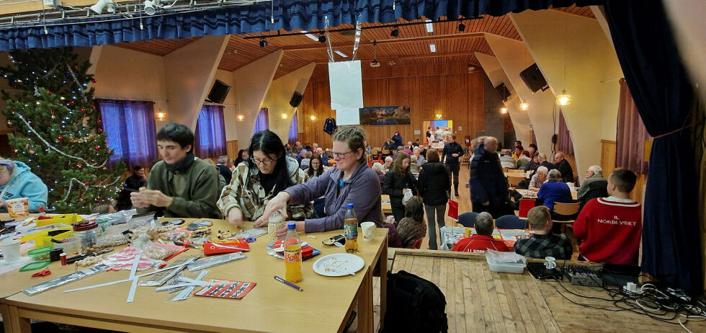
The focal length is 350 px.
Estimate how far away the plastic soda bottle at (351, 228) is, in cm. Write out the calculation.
Endpoints: (350, 203), (350, 253)
True size ≈ 24.2 cm
Size in the image = 253 − 203 = 50 px
Depth = focal length × true size ÷ size in the image = 350 × 24.2 ÷ 50 = 169.4 cm
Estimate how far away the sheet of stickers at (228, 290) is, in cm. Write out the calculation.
Endpoints: (193, 295), (256, 283)
True size ≈ 25.0 cm
Size in the image = √((256 − 193)² + (295 − 283)²) = 64 px
Depth = focal length × true size ÷ size in the image = 350 × 25.0 ÷ 64 = 136.7 cm
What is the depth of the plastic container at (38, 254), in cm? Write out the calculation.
Endpoints: (28, 251), (53, 249)
True size ≈ 12.6 cm
Size in the image = √((53 − 28)² + (251 − 249)²) = 25 px
Depth = focal length × true size ÷ size in the image = 350 × 12.6 ÷ 25 = 176.4 cm
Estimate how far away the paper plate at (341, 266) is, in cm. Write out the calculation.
Endpoints: (312, 264), (365, 264)
True size ≈ 23.4 cm
Size in the image = 365 − 312 = 53 px
Depth = focal length × true size ÷ size in the image = 350 × 23.4 ÷ 53 = 154.5 cm
